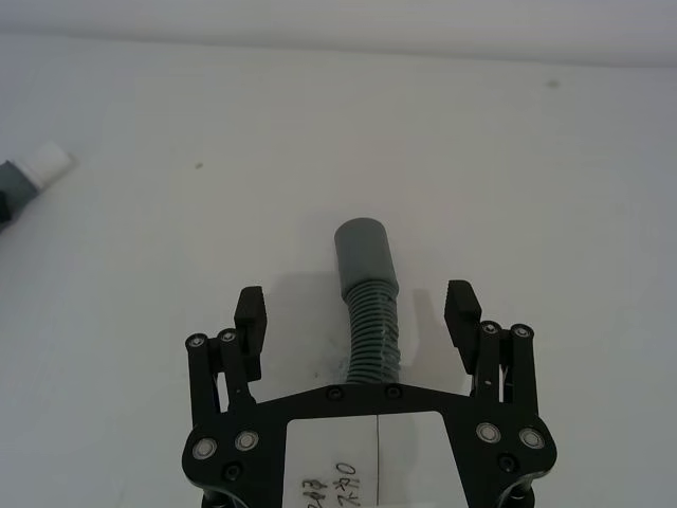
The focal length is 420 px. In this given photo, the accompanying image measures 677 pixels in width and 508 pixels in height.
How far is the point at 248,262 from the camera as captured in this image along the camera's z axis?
0.237 m

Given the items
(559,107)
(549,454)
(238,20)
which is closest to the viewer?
(549,454)

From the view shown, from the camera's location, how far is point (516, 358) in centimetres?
14.1

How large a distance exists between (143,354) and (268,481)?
5.50 inches

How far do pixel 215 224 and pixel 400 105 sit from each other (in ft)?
0.531

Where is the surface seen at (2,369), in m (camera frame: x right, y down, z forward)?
(-0.171, 0.059, 0.208)

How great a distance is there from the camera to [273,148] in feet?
0.945

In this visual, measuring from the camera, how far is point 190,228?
253mm

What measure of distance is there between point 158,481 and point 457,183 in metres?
0.226

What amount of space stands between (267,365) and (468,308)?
10.1 centimetres

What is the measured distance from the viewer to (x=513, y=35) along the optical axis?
0.335 metres

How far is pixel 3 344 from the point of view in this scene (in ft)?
0.708

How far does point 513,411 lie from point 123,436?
0.170 metres

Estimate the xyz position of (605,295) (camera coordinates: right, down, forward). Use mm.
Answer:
(139, 22, 217)

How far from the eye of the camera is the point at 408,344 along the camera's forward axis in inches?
8.12

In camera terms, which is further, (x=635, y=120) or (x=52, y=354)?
(x=635, y=120)

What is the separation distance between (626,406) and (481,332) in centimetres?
9.5

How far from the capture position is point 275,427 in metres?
0.110

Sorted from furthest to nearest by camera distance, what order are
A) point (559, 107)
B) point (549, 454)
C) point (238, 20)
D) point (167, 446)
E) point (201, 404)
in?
point (238, 20) → point (559, 107) → point (167, 446) → point (201, 404) → point (549, 454)

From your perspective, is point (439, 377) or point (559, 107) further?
point (559, 107)

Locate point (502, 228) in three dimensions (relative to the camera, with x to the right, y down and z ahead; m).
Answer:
(0.095, -0.015, 0.243)

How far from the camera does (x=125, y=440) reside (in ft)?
0.614
